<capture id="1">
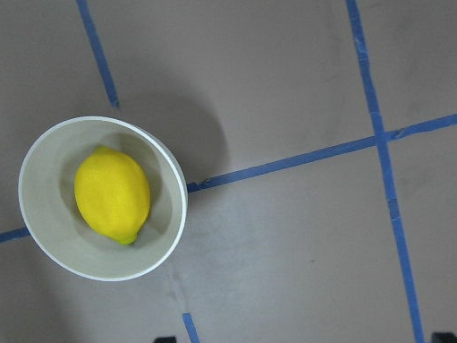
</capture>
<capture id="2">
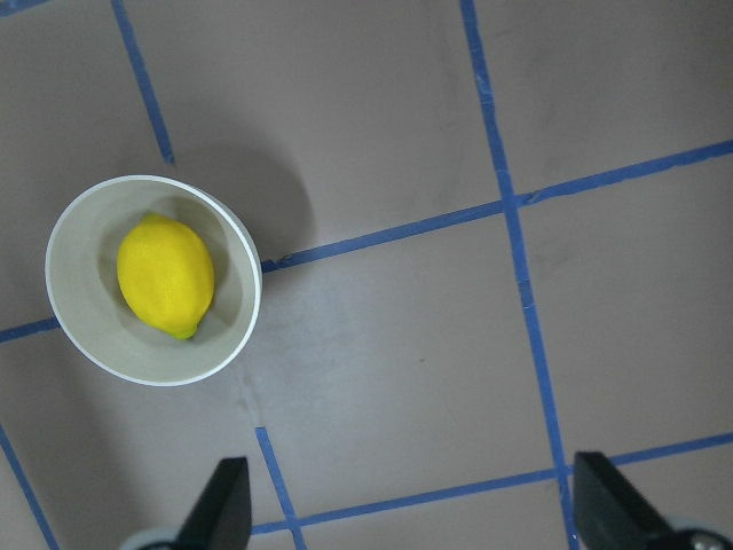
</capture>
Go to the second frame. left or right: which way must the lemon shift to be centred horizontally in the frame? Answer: right
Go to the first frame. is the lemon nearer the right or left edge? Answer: left
